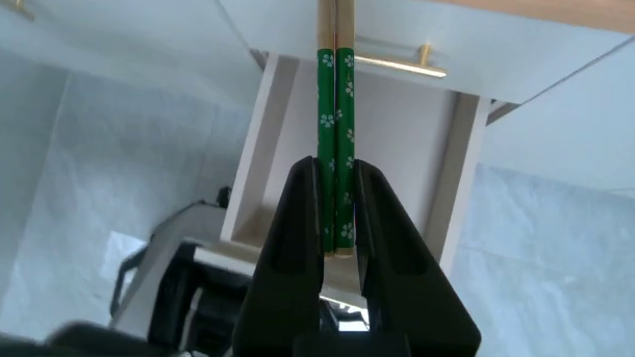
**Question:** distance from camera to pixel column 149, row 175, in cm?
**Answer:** That's 107.7 centimetres.

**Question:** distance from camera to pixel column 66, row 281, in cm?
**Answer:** That's 109.8 centimetres.

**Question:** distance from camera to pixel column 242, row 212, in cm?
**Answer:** That's 54.1 centimetres.

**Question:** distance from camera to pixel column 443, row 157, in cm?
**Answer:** That's 60.4 centimetres.

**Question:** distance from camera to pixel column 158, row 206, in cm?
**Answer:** That's 107.1 centimetres.

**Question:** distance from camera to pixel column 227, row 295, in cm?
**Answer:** That's 81.0 centimetres.

